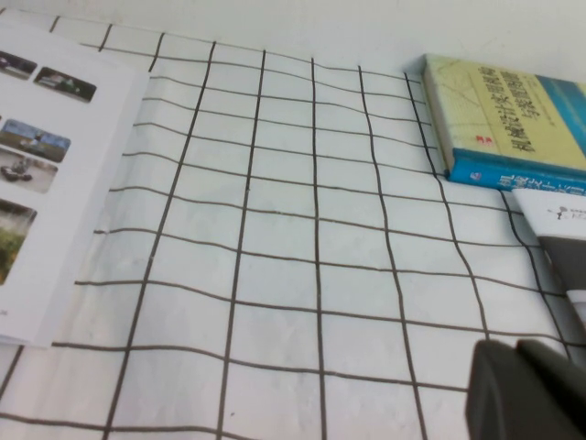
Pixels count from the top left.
Depth reading at point (125, 226) (inches)?
Answer: Approx. 12.9 in.
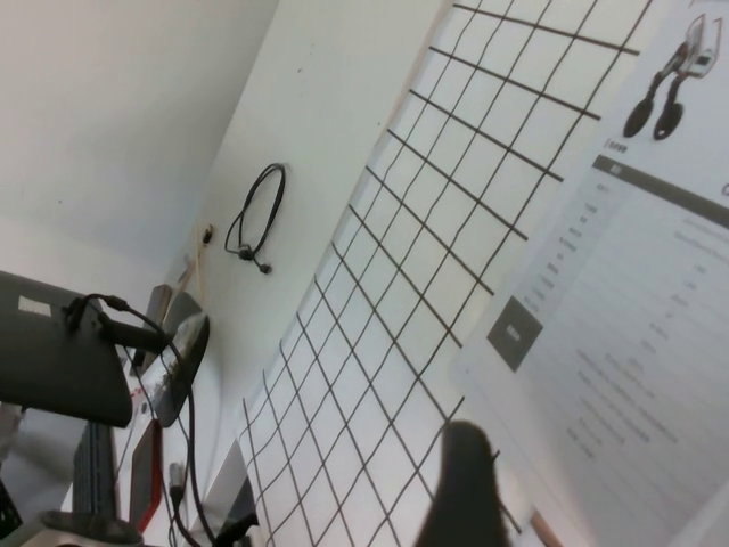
Depth reading at point (79, 165) (inches)?
Answer: Approx. 42.7 in.
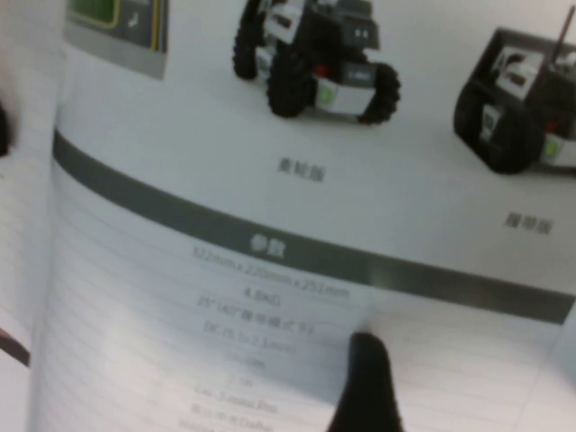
Depth reading at point (30, 115) (inches)?
Answer: Approx. 8.1 in.
